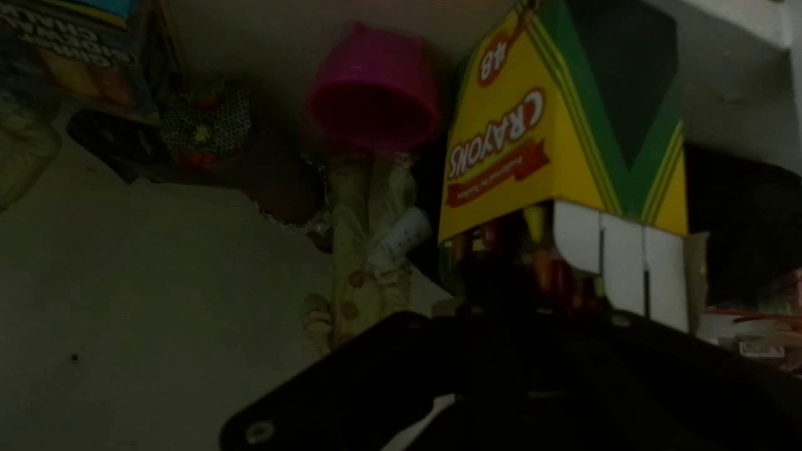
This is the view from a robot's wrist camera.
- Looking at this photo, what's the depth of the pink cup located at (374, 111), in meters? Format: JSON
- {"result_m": 0.219}
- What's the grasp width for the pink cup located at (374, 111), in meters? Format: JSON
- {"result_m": 0.051}
